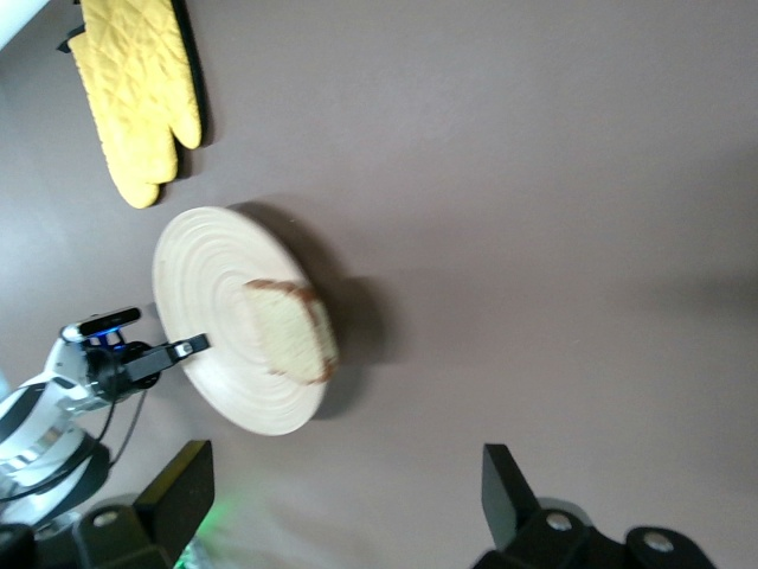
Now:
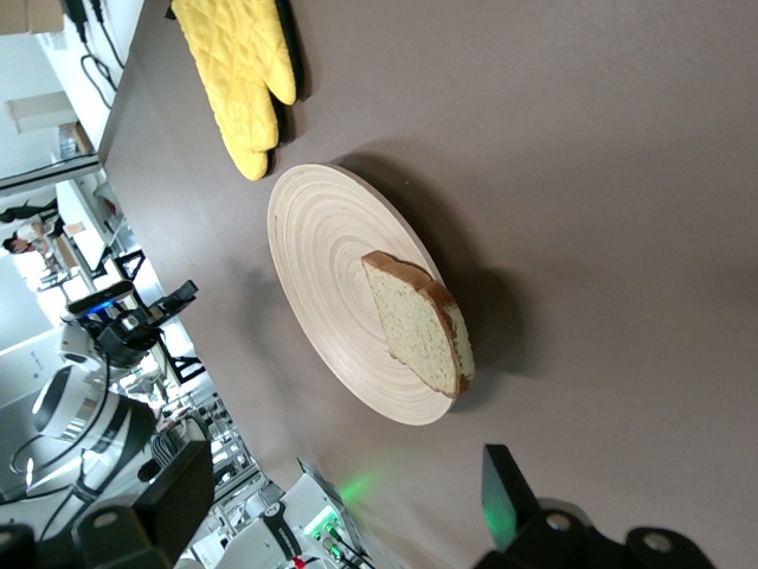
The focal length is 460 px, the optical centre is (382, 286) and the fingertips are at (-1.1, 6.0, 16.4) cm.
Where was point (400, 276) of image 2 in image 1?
[275, 289]
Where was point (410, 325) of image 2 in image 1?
[283, 330]
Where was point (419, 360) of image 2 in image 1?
[292, 362]
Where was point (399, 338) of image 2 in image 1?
[275, 349]
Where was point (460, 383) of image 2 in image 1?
[324, 366]
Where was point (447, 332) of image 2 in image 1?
[311, 322]
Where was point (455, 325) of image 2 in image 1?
[318, 315]
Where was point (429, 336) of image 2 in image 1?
[298, 332]
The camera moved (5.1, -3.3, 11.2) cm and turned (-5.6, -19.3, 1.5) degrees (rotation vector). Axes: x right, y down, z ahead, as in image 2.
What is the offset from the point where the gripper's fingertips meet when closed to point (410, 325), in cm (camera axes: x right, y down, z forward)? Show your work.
In image 1: (283, 330)
Lens distortion: small
With the camera's turn undone = (283, 330) rotated by (5.6, 19.3, -1.5) degrees = (441, 285)
Shift in y = 285 - 325 = -40 px
Pixels from centre = 285 - 286 = -1 px
Depth = (focal length * move down - pixels from centre * move ahead) / shift = (460 * (-3.3) - (-1) * 11.2) / (-40) = (-1518 - (-11.2)) / (-40) = -1506.8 / (-40) = 37.7 cm
Right of the camera = (x - centre x) * depth / focal length = (410 - 382) * 37.7 / 460 = 2.3 cm
Down from the camera = (y - centre y) * depth / focal length = (325 - 286) * 37.7 / 460 = 3.2 cm
From the fingertips = (right, down, depth) - fingertips = (2.3, 3.2, 37.7) - (-1.1, 6.0, 16.4) = (3.4, -2.8, 21.3) cm
Would the fingertips close on that exact spot? no
